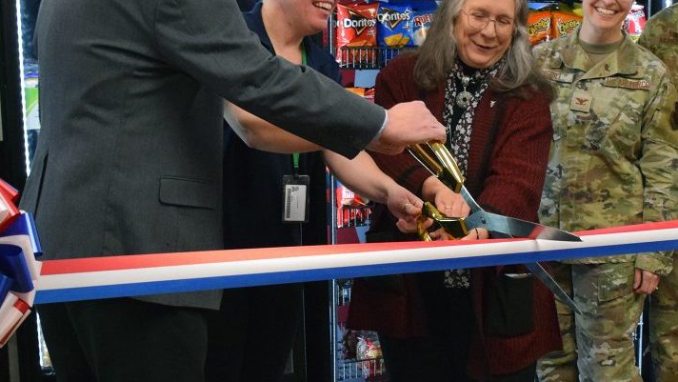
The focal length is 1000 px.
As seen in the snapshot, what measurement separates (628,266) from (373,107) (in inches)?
56.3

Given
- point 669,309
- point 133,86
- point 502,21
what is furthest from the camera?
point 669,309

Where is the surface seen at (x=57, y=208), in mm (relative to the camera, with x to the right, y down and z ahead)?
(-534, 31, 1969)

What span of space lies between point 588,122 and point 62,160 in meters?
1.67

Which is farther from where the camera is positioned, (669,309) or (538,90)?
(669,309)

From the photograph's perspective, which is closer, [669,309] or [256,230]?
[256,230]

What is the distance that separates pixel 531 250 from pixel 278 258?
0.52m

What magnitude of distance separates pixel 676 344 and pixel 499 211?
3.55 ft

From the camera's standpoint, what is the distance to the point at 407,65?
2.76 m

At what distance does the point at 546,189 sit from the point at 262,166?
0.96 metres

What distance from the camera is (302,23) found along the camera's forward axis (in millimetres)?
2677

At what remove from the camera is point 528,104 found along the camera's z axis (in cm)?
268

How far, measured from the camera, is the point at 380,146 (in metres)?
2.02

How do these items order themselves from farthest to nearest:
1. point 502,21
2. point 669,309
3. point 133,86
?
point 669,309 → point 502,21 → point 133,86

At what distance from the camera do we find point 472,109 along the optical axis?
270cm

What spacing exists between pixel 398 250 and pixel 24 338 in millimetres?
1540

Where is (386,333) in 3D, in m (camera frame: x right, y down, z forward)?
(0.13, 0.38, 2.69)

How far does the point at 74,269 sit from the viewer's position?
173cm

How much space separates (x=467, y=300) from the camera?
264 cm

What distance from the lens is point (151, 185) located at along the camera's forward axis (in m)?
1.97

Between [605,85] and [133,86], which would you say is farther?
[605,85]

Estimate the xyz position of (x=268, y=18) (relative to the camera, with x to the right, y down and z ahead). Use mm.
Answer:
(-191, -467, 2720)

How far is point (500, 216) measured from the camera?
2101mm
